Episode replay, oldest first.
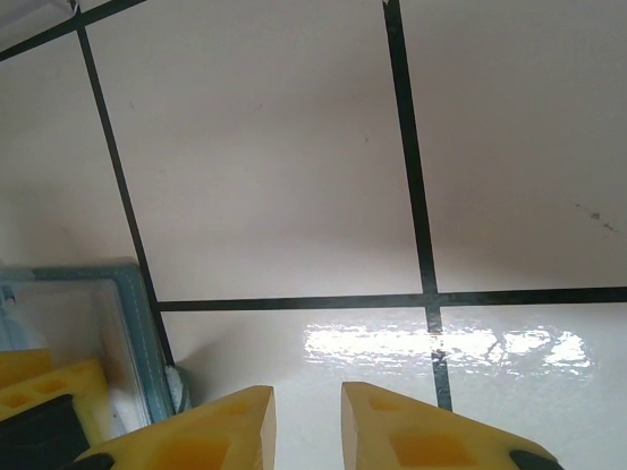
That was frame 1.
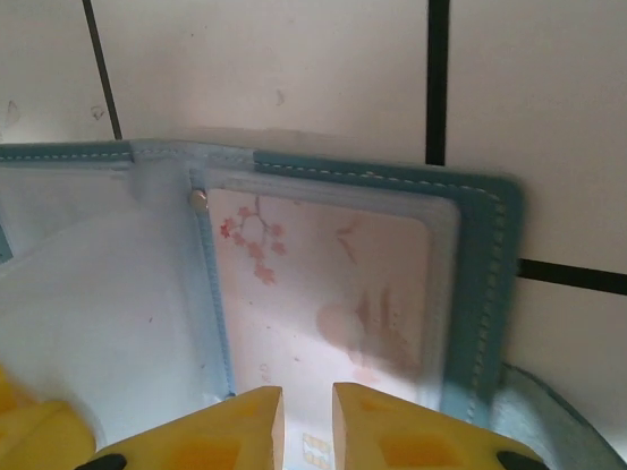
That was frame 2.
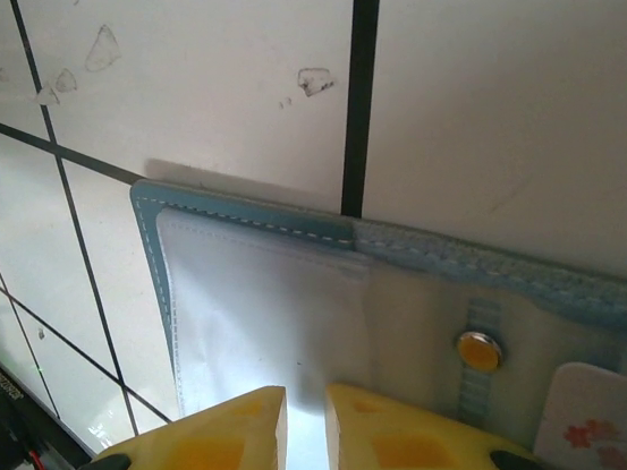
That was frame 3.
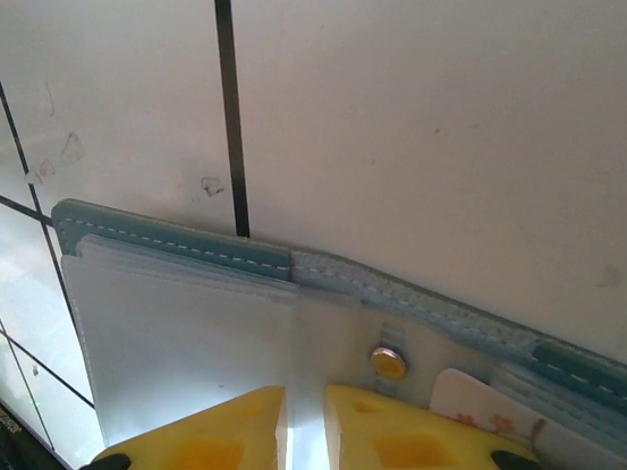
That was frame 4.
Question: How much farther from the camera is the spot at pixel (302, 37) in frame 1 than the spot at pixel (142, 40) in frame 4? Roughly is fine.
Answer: 28 mm.

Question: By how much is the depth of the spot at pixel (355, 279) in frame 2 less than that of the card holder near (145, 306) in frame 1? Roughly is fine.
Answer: 59 mm.

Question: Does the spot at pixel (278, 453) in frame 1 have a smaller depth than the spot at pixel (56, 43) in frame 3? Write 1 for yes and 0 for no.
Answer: 0

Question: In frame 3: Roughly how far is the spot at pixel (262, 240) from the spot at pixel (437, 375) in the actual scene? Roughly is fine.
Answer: About 38 mm.

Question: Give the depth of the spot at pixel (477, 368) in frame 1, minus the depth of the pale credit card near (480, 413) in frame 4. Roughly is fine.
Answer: 51 mm.

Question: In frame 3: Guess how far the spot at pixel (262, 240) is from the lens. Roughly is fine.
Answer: About 83 mm.

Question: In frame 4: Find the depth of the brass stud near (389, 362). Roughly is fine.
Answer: About 80 mm.

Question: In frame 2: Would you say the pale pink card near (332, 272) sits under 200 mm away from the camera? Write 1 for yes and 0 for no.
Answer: 1

